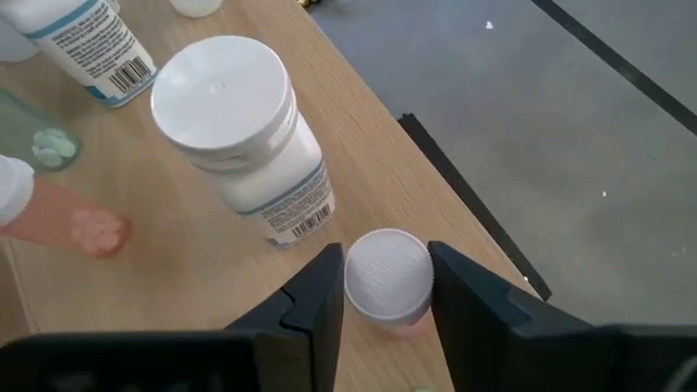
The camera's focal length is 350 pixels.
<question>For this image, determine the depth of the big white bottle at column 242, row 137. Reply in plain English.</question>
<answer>It's roughly 9.3 cm from the lens.</answer>
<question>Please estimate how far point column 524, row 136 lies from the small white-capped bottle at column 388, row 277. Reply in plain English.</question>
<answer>Somewhere around 135.0 cm.</answer>
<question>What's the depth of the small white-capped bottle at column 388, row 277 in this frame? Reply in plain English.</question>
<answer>Close to 9.4 cm.</answer>
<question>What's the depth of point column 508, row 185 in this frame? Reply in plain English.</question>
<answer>I'd say 120.7 cm.</answer>
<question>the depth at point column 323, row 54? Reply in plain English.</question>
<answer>About 20.8 cm.</answer>
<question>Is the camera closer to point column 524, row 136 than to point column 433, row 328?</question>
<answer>no</answer>
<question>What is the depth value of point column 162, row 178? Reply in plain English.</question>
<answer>That's 18.2 cm.</answer>
